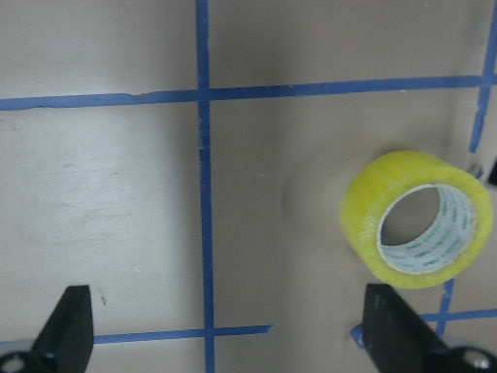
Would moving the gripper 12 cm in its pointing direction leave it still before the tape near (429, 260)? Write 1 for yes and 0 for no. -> 1
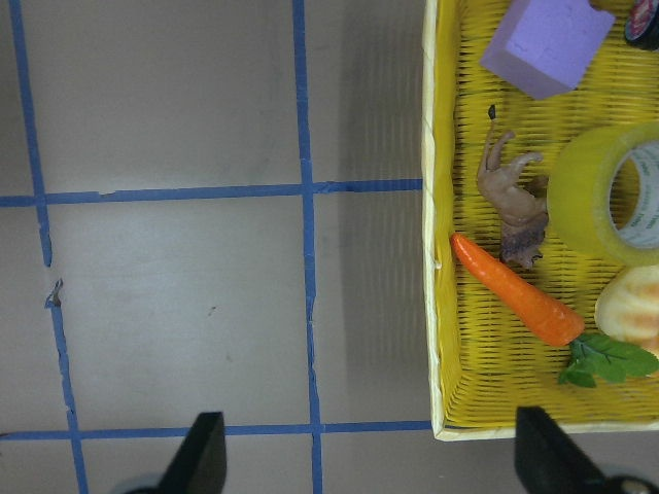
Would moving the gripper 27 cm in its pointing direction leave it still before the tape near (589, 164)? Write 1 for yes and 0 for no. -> 0
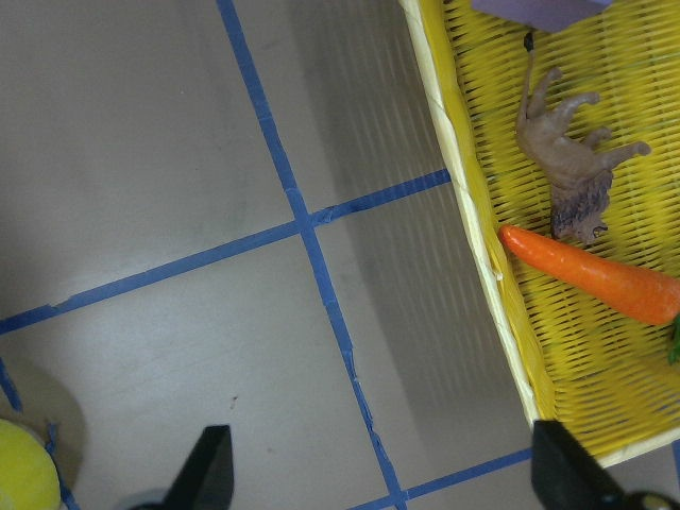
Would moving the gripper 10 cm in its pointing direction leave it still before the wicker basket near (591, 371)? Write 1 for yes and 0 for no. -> 1
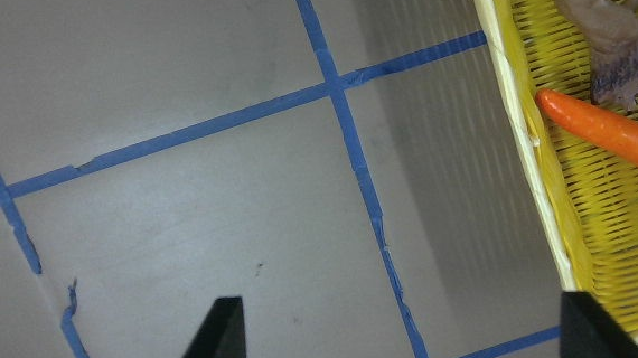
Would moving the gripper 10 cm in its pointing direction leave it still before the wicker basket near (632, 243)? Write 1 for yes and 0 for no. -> 1
